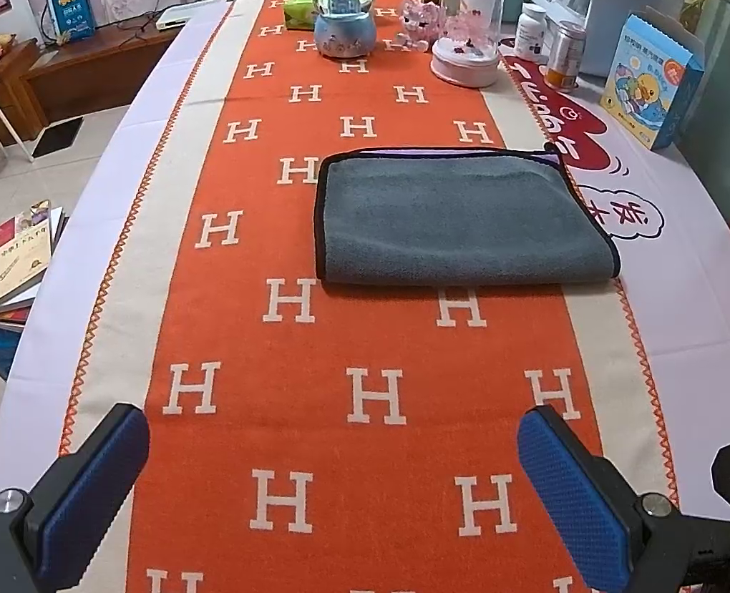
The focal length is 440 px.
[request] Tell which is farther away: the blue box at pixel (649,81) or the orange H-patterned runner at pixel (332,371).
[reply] The blue box
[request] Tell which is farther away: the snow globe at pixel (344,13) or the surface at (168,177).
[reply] The snow globe at pixel (344,13)
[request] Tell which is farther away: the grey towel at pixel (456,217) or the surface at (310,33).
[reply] The surface at (310,33)
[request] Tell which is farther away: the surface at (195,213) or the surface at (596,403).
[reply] The surface at (195,213)
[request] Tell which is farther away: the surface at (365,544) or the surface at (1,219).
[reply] The surface at (1,219)
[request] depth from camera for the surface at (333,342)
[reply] 364 mm
